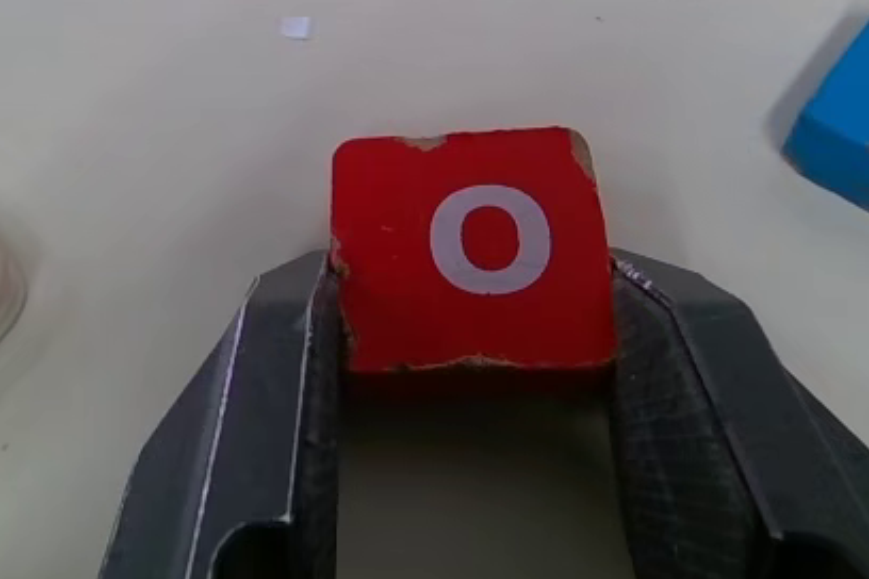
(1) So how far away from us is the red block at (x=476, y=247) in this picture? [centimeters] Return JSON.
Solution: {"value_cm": 9.4}
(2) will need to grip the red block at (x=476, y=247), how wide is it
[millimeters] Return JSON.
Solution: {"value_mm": 30}
